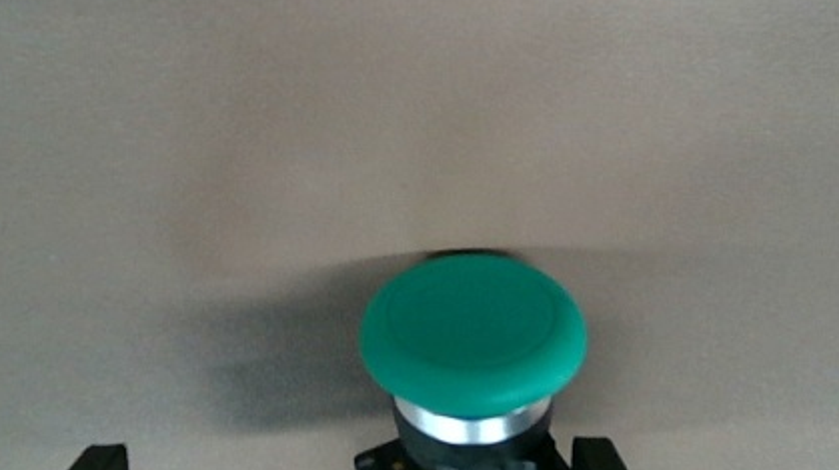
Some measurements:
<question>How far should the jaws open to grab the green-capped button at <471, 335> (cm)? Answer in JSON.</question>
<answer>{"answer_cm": 3.7}</answer>
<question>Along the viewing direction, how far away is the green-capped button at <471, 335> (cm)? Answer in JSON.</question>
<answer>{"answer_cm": 12.7}</answer>
